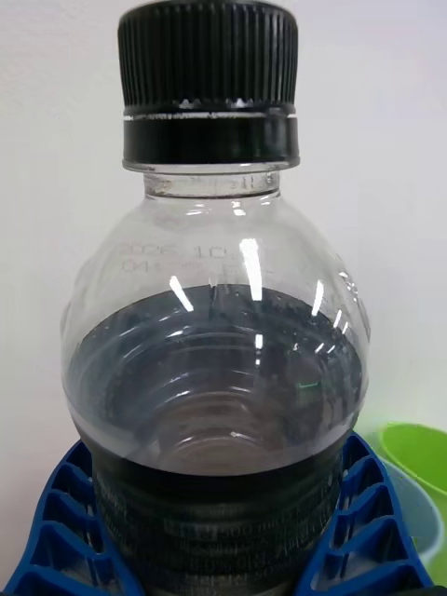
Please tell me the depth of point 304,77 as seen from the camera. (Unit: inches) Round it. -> 13 in
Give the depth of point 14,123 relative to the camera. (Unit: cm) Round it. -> 26 cm
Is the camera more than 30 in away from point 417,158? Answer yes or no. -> No
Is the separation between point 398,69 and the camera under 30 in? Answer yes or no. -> Yes
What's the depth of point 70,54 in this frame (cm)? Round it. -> 27 cm
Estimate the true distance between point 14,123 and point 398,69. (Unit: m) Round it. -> 0.36 m
